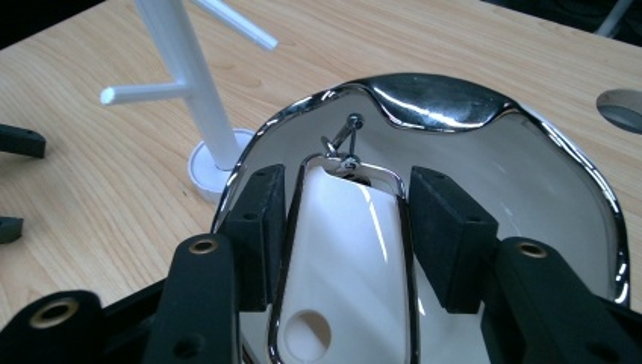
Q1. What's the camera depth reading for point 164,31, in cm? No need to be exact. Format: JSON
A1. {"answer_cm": 15}

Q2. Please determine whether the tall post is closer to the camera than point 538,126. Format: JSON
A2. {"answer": false}

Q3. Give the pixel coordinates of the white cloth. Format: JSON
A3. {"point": null}

